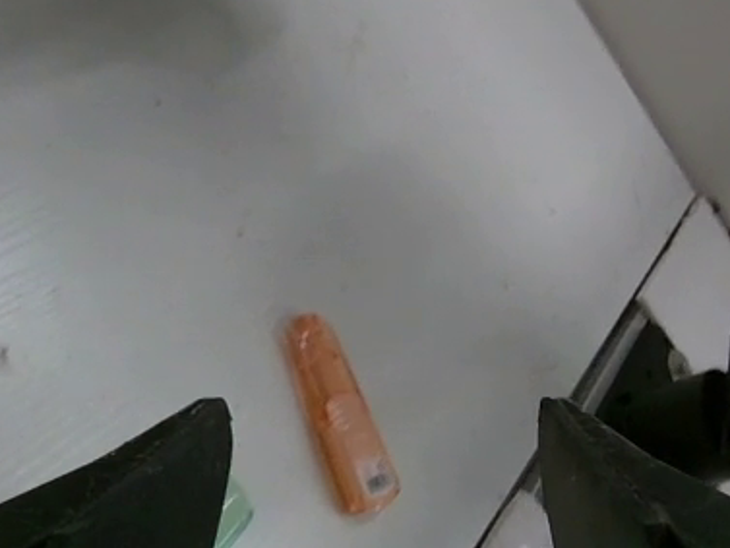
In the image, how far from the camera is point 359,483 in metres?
0.297

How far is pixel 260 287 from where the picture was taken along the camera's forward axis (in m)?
0.320

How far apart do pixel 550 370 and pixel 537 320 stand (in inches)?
1.20

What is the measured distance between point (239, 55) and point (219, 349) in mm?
148

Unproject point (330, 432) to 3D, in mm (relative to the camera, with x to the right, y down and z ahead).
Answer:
(-14, 64, 301)

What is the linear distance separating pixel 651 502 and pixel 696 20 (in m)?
0.621

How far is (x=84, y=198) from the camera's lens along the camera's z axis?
0.285 meters

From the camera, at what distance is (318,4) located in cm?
41.8

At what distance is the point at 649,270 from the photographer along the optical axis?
21.74 inches

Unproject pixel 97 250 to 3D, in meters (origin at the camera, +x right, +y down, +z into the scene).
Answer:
(-0.096, -0.008, 0.280)

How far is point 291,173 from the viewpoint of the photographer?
357mm

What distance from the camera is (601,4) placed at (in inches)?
25.34

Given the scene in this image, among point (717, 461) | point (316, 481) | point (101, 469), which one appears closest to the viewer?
point (101, 469)

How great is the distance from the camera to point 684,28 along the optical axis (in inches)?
24.36

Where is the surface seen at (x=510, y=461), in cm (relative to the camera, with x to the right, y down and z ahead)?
(7.4, 9.5, 37.6)

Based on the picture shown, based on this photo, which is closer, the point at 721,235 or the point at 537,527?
the point at 537,527

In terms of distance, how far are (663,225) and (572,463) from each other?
1.717 feet

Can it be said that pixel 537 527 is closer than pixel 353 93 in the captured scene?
Yes

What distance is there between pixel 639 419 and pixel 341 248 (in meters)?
0.201

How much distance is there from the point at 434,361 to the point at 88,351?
0.549ft

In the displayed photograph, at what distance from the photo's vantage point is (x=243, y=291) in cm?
31.4

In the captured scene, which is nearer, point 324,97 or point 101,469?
point 101,469

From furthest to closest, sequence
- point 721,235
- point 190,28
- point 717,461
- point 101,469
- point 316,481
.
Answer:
point 721,235, point 717,461, point 190,28, point 316,481, point 101,469
